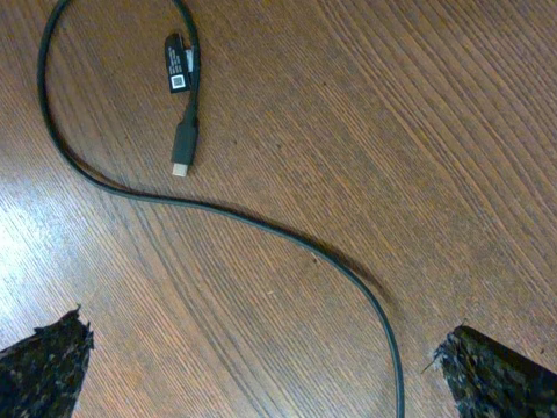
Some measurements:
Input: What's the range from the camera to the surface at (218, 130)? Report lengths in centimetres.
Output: Approximately 22.0cm.
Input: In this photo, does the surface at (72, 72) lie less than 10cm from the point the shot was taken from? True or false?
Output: False.
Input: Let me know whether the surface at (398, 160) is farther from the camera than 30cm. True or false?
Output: False.
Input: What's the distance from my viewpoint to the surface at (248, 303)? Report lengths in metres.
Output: Approximately 0.220m.
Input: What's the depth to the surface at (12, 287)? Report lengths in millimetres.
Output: Approximately 246mm.
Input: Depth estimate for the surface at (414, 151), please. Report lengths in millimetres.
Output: Approximately 203mm.
